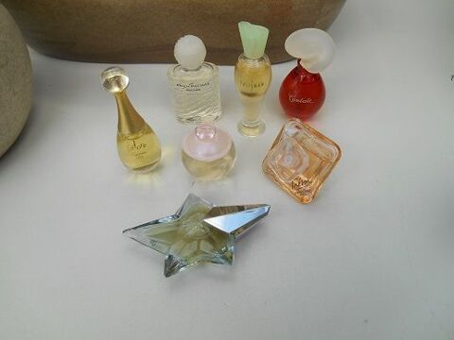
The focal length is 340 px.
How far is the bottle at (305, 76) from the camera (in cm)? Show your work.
Edge pixels: (314, 28), (296, 118)
Physical size ~ 6.3 cm
Apparent size = sqrt((314 - 296)**2 + (118 - 28)**2) = 92 px
Distance = focal length * physical size / apparent size = 340 * 6.3 / 92 = 23.3 cm
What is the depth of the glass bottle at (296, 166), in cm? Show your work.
Edge pixels: (319, 131), (282, 190)
Physical size ~ 4.2 cm
Apparent size = sqrt((319 - 282)**2 + (190 - 131)**2) = 70 px
Distance = focal length * physical size / apparent size = 340 * 4.2 / 70 = 20.4 cm
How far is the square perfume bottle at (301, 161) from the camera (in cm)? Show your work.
Edge pixels: (319, 131), (282, 190)
Physical size ~ 4.2 cm
Apparent size = sqrt((319 - 282)**2 + (190 - 131)**2) = 70 px
Distance = focal length * physical size / apparent size = 340 * 4.2 / 70 = 20.4 cm
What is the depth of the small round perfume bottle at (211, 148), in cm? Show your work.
Edge pixels: (208, 123), (208, 181)
Physical size ~ 3.6 cm
Apparent size = 181 - 123 = 58 px
Distance = focal length * physical size / apparent size = 340 * 3.6 / 58 = 21.1 cm
